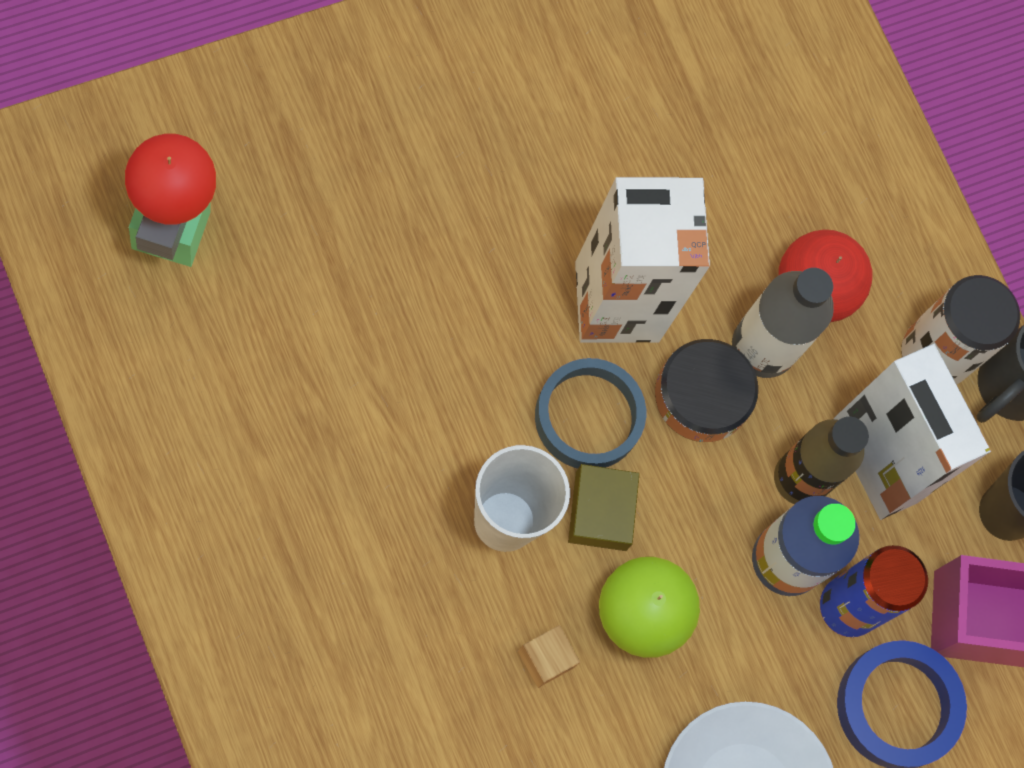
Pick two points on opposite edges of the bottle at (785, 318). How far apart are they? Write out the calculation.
True span ≈ 5.7 cm
Edge pixels: (760, 295), (812, 342)
Span in pixels = √((812 − 760)² + (342 − 295)²) = 70 px
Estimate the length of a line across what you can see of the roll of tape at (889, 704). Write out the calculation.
True span ≈ 10.9 cm
Edge pixels: (837, 704), (966, 704)
Span in pixels = 966 − 837 = 129 px
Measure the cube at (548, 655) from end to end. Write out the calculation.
True span ≈ 4.1 cm
Edge pixels: (527, 668), (570, 644)
Span in pixels = √((570 − 527)² + (668 − 644)²) = 49 px
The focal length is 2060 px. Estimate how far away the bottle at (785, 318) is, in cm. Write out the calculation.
Distance from the camera = focal length × true span / span in pixels = 2060 × 5.7 / 70 = 167.7 cm
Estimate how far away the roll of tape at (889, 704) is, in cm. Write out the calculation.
Distance from the camera = focal length × true span / span in pixels = 2060 × 10.9 / 129 = 174.1 cm
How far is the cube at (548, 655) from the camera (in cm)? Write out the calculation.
Distance from the camera = focal length × true span / span in pixels = 2060 × 4.1 / 49 = 172.4 cm
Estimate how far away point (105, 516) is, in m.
1.686
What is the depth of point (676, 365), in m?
1.751
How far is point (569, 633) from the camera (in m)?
1.709
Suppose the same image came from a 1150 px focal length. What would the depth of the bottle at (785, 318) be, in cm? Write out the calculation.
Distance from the camera = focal length × true span / span in pixels = 1150 × 5.7 / 70 = 93.6 cm
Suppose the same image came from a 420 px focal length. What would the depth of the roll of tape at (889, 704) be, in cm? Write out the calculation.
Distance from the camera = focal length × true span / span in pixels = 420 × 10.9 / 129 = 35.5 cm
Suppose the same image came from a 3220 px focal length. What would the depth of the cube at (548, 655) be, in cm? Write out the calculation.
Distance from the camera = focal length × true span / span in pixels = 3220 × 4.1 / 49 = 269.4 cm
